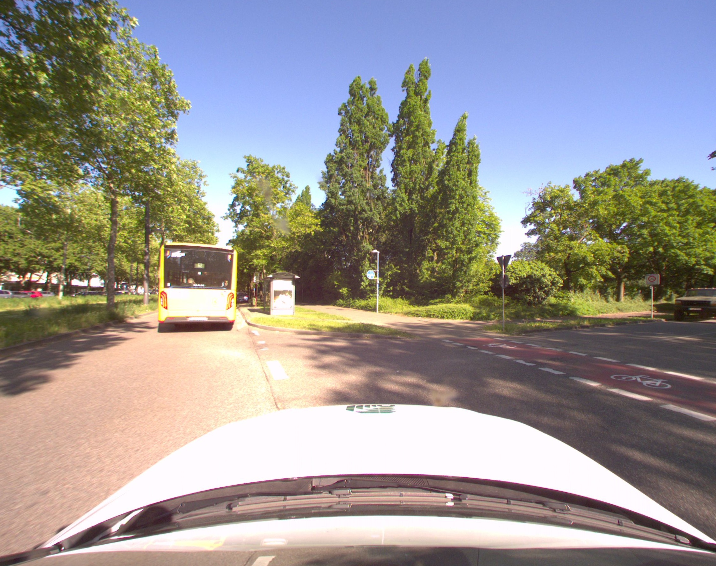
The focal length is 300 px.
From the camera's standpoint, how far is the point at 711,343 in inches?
371

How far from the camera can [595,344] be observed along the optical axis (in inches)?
361

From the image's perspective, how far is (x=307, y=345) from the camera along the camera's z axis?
28.5 ft

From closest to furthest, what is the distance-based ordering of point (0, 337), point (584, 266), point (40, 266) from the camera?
point (0, 337) → point (584, 266) → point (40, 266)

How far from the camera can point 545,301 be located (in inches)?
835

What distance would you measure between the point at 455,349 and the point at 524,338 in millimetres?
4029

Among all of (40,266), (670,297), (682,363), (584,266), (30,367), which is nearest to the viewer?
(30,367)

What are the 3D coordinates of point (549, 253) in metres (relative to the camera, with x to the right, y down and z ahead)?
(13.88, -2.05, 21.43)

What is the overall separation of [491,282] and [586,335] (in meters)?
9.10

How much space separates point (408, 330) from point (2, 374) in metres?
10.9

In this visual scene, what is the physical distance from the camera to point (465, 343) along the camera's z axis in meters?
9.21

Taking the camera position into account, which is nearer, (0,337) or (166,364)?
(166,364)

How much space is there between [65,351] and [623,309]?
33329 millimetres

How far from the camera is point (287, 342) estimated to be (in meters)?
9.31

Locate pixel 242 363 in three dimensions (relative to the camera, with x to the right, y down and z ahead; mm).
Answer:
(-2445, 1706, 6483)

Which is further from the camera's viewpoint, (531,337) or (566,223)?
(566,223)

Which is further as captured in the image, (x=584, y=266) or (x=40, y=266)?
(x=40, y=266)

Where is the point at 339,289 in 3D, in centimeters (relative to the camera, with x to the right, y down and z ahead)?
(-191, 72, 3165)

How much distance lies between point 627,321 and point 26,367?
23.9 m

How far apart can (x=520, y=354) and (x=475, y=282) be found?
1567 cm

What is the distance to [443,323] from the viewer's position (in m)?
15.4

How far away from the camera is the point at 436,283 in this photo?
23.6 m

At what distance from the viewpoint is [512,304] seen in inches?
803
